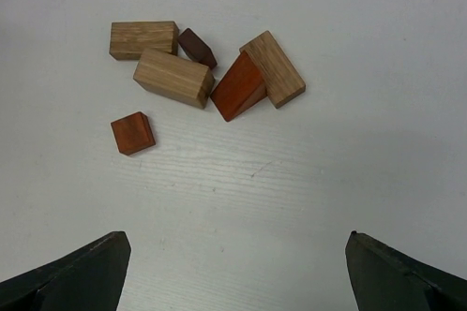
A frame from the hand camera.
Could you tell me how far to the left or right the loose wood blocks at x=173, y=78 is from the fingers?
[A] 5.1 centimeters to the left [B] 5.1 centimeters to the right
[A] 5.1 centimeters to the left
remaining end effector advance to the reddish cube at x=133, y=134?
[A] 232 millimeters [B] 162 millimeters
[B] 162 millimeters
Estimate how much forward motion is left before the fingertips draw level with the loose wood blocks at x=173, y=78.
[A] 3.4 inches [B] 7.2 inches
[B] 7.2 inches
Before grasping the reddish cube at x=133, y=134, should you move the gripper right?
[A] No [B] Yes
[A] No
